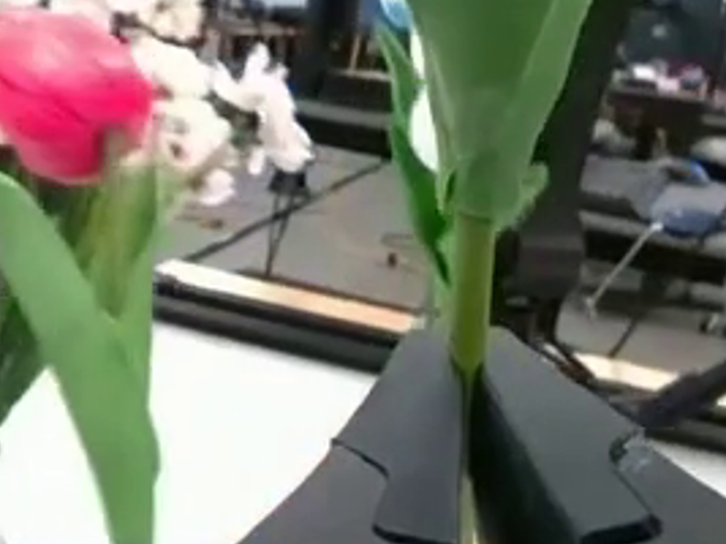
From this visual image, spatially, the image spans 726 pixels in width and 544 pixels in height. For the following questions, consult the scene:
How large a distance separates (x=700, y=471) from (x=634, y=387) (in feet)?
0.395

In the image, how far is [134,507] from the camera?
217 millimetres

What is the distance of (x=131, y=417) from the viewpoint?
0.730 feet

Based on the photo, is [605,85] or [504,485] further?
[605,85]

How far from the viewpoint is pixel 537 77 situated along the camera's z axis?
0.088 metres

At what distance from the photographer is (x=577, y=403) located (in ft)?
0.270

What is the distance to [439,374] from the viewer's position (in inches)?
3.58

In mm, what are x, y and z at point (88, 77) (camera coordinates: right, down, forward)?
(-63, -45, 203)

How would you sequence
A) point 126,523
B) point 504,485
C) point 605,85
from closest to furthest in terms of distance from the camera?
point 504,485 → point 126,523 → point 605,85

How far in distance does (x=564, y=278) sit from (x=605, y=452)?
0.669 meters

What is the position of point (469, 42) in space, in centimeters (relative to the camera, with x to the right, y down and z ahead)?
(1.0, -2.3, 8.5)

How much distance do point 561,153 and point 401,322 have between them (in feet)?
0.948

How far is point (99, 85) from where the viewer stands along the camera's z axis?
204 mm

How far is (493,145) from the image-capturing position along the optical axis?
0.296 ft

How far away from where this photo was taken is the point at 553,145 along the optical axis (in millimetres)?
671

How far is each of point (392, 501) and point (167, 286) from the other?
33.28 inches

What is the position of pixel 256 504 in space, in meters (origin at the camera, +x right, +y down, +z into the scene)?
(-0.066, 0.145, 0.561)

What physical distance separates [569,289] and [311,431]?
0.812 feet

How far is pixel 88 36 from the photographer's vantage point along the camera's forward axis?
20.9 cm

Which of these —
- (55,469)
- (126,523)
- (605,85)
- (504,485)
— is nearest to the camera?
(504,485)

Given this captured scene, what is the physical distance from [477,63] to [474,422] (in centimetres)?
3.5

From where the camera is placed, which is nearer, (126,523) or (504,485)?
(504,485)

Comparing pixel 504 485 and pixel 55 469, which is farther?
pixel 55 469
